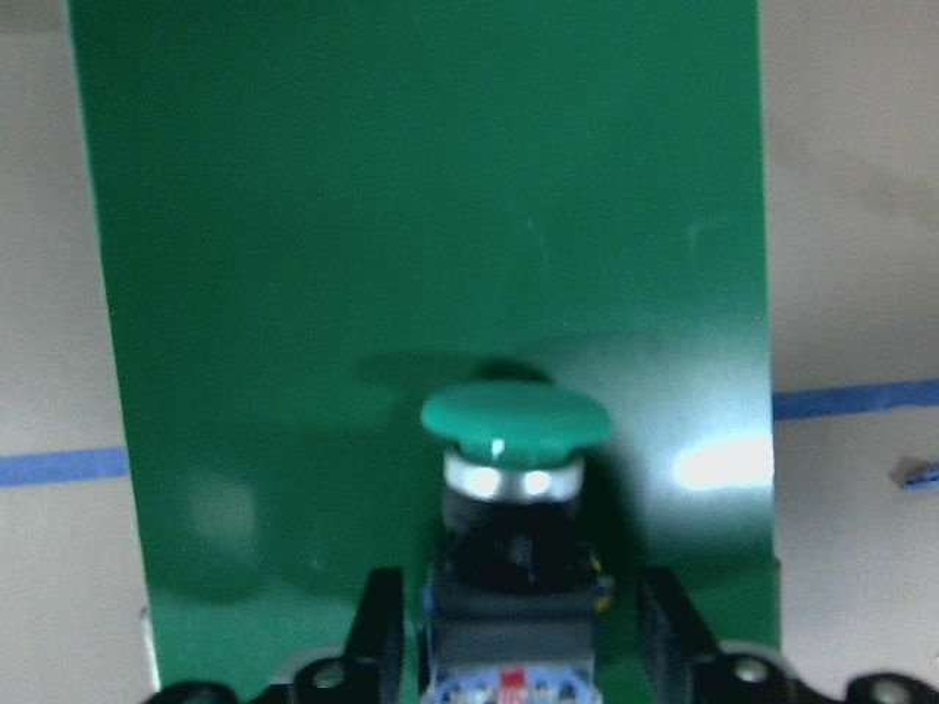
(1) Figure out the length of the green button. Answer in centimetres. Round it. Tell me briefly.
Solution: It comes to about 4 cm.
(2) How far is the green button from me, looking through this camera in centimetres? Round it. Tell me briefly.
Solution: 14 cm from the camera.
